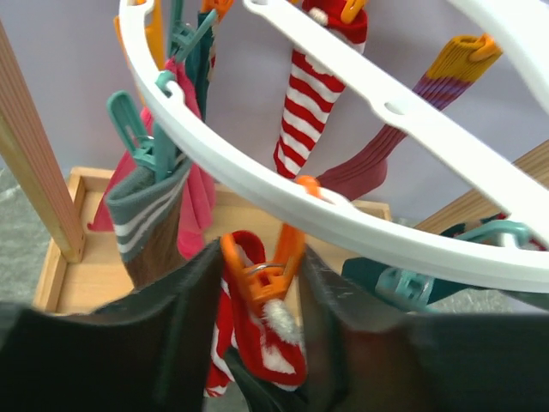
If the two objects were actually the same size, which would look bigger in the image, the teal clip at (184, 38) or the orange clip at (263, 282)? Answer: the orange clip
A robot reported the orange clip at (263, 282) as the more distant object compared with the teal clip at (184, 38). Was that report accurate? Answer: no
